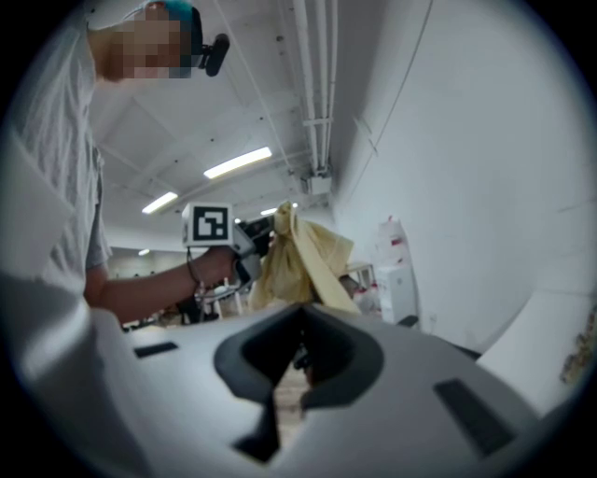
**Question:** How far back from the lens is the point at x=256, y=143 (meters)? Number only.
**Answer:** 2.59

**Question:** How far back from the lens is the point at x=337, y=110 (meters)? Number only.
**Answer:** 1.97

**Question:** How far back from the lens is the point at x=182, y=158 (meters)? Number only.
**Answer:** 2.27

**Question:** How far back from the lens is the point at x=254, y=133 (meters)? Number only.
**Answer:** 2.32

**Question:** How far back from the lens is the point at x=281, y=192 (meters)? Number only.
**Answer:** 4.64

